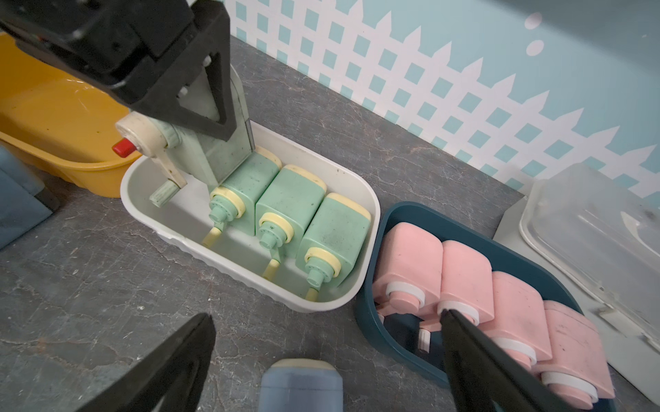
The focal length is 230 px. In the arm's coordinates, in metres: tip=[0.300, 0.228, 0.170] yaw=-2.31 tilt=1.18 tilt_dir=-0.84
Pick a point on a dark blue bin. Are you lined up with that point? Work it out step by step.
Dark blue bin: pixel (404, 210)
Spot straight below the gripper: (298, 359)
Gap right in the picture ≈ 0.122 m
Gap up in the picture ≈ 0.152 m
Picture right, in the arm's axes = (cos(yaw), sin(yaw)) = (cos(-2.31), sin(-2.31)) = (-0.674, -0.739)
Picture up, in the arm's axes = (-sin(yaw), cos(yaw)) = (0.739, -0.674)
Move = gap right × picture right + gap up × picture up = 0.122 × (-0.674, -0.739) + 0.152 × (0.739, -0.674) = (0.030, -0.193) m
New position = tip + move = (0.300, 0.228) + (0.030, -0.193) = (0.330, 0.035) m
Length of the move = √(0.030² + (-0.193)²) = 0.195 m
Lined up (within 0.02 m)? 0.195 ≥ 0.02, so no
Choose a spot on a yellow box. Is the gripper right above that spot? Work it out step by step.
Yellow box: pixel (58, 116)
Spot straight below the gripper: (298, 359)
Gap right in the picture ≈ -0.326 m
Gap up in the picture ≈ 0.246 m
Picture right, in the arm's axes = (cos(yaw), sin(yaw)) = (cos(-2.31), sin(-2.31)) = (-0.674, -0.739)
Picture up, in the arm's axes = (-sin(yaw), cos(yaw)) = (0.739, -0.674)
Move = gap right × picture right + gap up × picture up = -0.326 × (-0.674, -0.739) + 0.246 × (0.739, -0.674) = (0.402, 0.075) m
New position = tip + move = (0.300, 0.228) + (0.402, 0.075) = (0.702, 0.303) m
Length of the move = √(0.402² + 0.075²) = 0.409 m
Lined up (within 0.02 m)? 0.409 ≥ 0.02, so no
